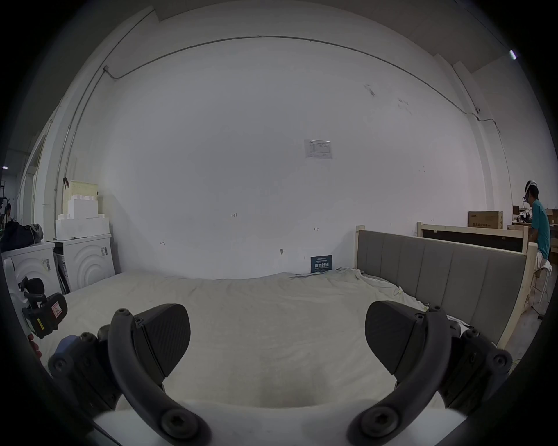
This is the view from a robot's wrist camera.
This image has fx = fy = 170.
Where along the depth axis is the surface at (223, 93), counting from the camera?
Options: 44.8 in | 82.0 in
44.8 in

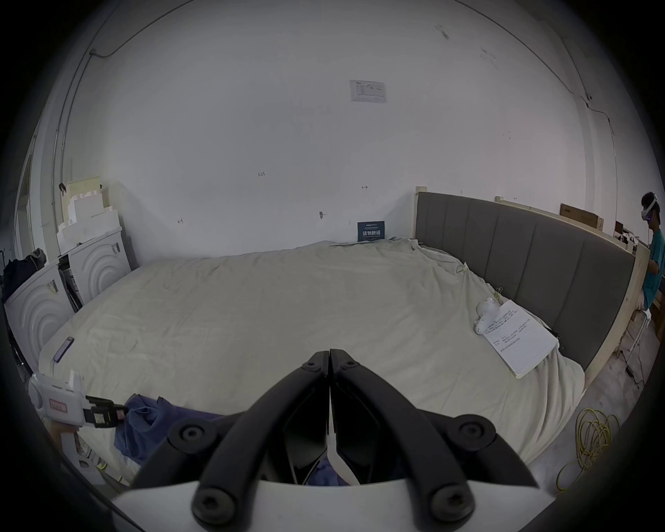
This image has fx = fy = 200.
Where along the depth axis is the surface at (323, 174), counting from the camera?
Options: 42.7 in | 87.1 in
42.7 in

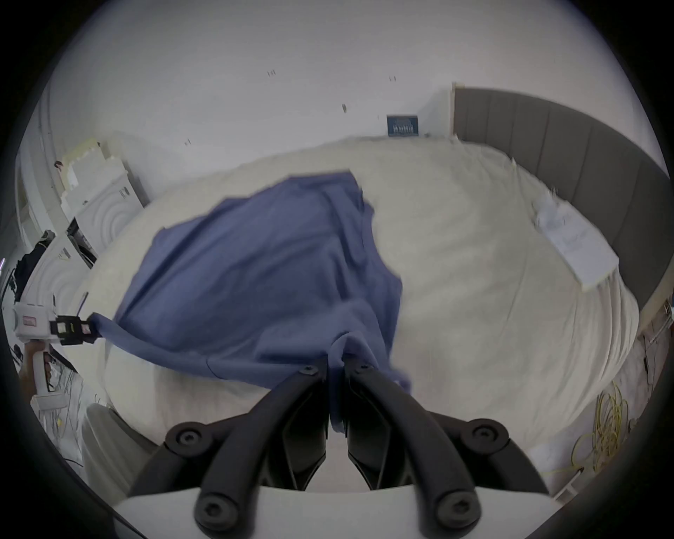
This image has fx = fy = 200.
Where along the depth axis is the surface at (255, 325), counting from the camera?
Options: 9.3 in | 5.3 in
9.3 in

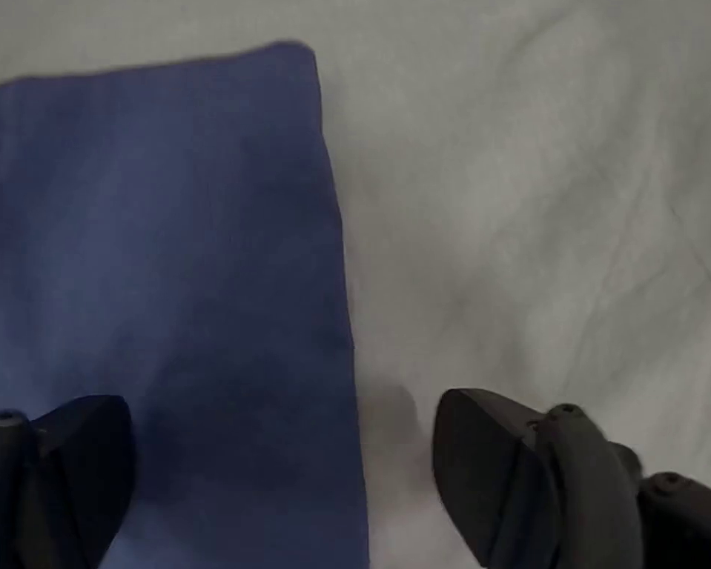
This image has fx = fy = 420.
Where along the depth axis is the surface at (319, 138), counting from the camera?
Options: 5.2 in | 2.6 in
5.2 in

